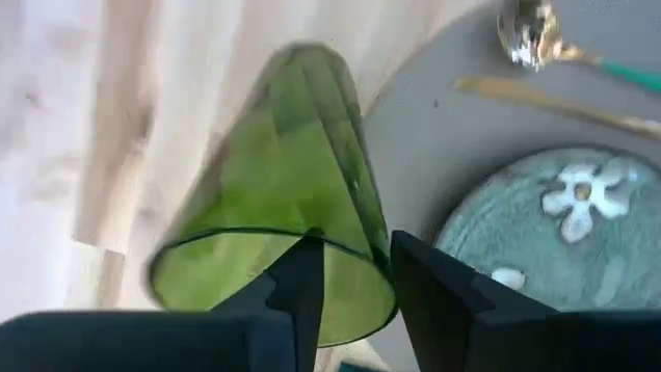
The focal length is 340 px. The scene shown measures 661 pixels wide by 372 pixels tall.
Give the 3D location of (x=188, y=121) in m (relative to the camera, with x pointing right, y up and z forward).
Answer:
(-0.106, 0.048, 0.251)

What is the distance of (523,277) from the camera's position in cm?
27.6

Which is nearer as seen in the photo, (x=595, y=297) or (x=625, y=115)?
(x=625, y=115)

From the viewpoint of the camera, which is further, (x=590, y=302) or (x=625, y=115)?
(x=590, y=302)

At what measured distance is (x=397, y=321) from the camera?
11.53 inches

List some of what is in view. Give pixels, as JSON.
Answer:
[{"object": "green glass", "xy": [279, 208]}]

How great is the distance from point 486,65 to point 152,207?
277 mm

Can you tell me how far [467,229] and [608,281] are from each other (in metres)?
0.14

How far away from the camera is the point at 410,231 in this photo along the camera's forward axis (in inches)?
10.79

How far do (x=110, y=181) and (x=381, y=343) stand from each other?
26.4cm

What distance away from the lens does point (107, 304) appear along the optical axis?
285 mm

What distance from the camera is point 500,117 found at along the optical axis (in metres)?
0.25

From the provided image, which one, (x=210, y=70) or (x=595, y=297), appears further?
(x=595, y=297)

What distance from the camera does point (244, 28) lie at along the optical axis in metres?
0.24

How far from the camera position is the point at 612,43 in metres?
0.24

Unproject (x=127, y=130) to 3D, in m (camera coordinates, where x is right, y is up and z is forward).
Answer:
(-0.153, 0.042, 0.252)

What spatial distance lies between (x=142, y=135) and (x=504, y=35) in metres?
0.27

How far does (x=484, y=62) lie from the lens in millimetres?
245
